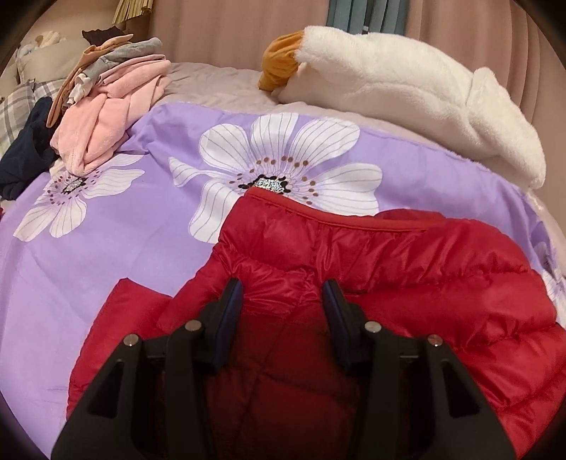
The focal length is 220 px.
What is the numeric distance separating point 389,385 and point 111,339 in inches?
5.51

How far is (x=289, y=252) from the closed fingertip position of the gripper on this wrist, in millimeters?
22

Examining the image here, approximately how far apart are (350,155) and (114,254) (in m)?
0.255

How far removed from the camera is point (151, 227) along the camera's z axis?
0.167 m

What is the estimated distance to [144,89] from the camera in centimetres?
28.1

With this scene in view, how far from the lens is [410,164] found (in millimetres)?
212

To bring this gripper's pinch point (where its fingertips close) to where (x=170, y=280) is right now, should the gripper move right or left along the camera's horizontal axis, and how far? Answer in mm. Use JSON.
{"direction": "left", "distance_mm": 79}

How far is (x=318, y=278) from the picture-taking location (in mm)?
132

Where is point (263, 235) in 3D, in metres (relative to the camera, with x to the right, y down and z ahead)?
(-0.013, 0.002, 0.133)

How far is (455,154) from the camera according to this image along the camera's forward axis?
0.211 metres

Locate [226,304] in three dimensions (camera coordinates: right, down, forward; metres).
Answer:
(-0.026, 0.033, 0.092)

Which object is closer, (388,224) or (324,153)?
(388,224)

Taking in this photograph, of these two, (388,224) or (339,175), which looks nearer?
(388,224)

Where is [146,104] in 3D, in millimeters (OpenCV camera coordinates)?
(-251, -232, 288)

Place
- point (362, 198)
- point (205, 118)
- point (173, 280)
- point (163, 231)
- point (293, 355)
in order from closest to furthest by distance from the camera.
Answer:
point (293, 355) → point (173, 280) → point (163, 231) → point (362, 198) → point (205, 118)

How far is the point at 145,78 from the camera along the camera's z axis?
10.85 inches

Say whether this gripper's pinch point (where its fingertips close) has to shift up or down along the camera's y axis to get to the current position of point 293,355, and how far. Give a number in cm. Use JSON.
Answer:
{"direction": "down", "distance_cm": 2.5}

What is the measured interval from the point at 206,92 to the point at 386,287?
48.5 cm

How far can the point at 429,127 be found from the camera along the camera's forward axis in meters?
0.237

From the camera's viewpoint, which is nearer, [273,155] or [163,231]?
[163,231]

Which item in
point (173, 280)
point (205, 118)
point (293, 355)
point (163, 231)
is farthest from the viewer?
point (205, 118)

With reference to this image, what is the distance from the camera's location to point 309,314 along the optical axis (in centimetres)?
11.6

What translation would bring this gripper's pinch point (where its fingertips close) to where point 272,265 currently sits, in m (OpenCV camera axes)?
(-0.007, -0.014, 0.003)

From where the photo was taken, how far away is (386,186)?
21.9 centimetres

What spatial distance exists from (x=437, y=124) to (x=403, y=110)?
0.056 m

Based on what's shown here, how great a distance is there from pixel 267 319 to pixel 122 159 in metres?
0.340

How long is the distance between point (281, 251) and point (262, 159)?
152 mm
